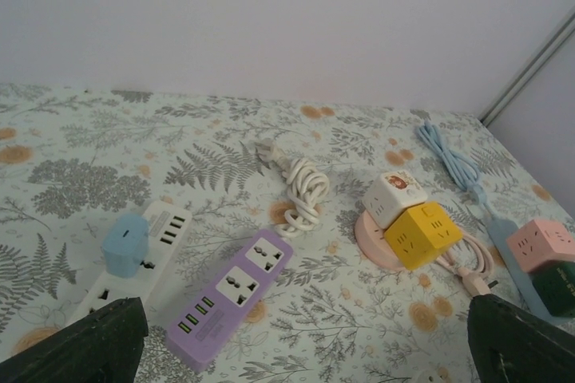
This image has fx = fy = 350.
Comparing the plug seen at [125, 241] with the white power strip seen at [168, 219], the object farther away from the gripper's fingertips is the white power strip.
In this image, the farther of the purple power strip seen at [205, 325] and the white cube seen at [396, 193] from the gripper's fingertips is the white cube.
